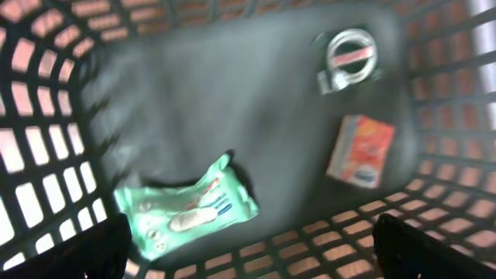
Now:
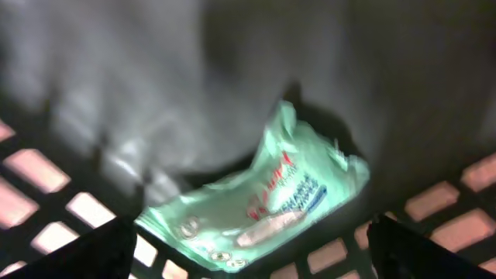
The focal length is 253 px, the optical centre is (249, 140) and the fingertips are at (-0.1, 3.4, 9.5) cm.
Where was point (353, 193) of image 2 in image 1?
[245, 218]
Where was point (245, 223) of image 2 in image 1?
[182, 210]
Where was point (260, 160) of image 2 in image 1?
[201, 182]
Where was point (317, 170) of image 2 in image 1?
[230, 193]
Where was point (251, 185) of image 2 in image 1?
[191, 194]
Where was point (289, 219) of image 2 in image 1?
[207, 216]
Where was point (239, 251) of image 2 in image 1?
[168, 233]
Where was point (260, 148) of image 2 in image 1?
[203, 176]
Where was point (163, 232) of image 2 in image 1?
[126, 206]
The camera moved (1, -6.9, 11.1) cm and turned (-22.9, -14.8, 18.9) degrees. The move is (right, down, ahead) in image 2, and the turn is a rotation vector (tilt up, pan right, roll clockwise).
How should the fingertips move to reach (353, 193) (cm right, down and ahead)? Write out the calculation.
Match in image 1: (245, 218)
Lens distortion: small
Without the rotation = (245, 218) rotated by (22.9, 14.8, -18.9) degrees = (319, 103)
Shift in y = 103 - 193 = -90 px
Pixels from centre = 103 - 140 = -37 px
Depth = (focal length * move down - pixels from centre * move ahead) / shift = (253 * (-6.9) - (-37) * 11.1) / (-90) = (-1745.7 - (-410.7)) / (-90) = -1335 / (-90) = 14.8 cm
Right of the camera = (x - centre x) * depth / focal length = (353 - 249) * 14.8 / 253 = 6.1 cm
Down from the camera = (y - centre y) * depth / focal length = (193 - 140) * 14.8 / 253 = 3.1 cm
Offset = (right, down, depth) - fingertips = (6.1, 3.1, 14.8) - (-0.1, 3.4, 9.5) = (6.2, -0.3, 5.3) cm
Between the fingers? no
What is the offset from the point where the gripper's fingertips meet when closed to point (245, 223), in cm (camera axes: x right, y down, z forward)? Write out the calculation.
Match in image 1: (182, 210)
Lens distortion: small
Without the rotation = (182, 210) rotated by (22.9, 14.8, -18.9) degrees = (258, 114)
Shift in y = 114 - 223 = -109 px
Pixels from centre = 114 - 140 = -26 px
Depth = (focal length * move down - pixels from centre * move ahead) / shift = (253 * (-6.9) - (-26) * 11.1) / (-109) = (-1745.7 - (-288.6)) / (-109) = -1457.1 / (-109) = 13.4 cm
Right of the camera = (x - centre x) * depth / focal length = (245 - 249) * 13.4 / 253 = -0.2 cm
Down from the camera = (y - centre y) * depth / focal length = (223 - 140) * 13.4 / 253 = 4.4 cm
Offset = (right, down, depth) - fingertips = (-0.2, 4.4, 13.4) - (-0.1, 3.4, 9.5) = (-0.1, 1.0, 3.9) cm
Between the fingers? no
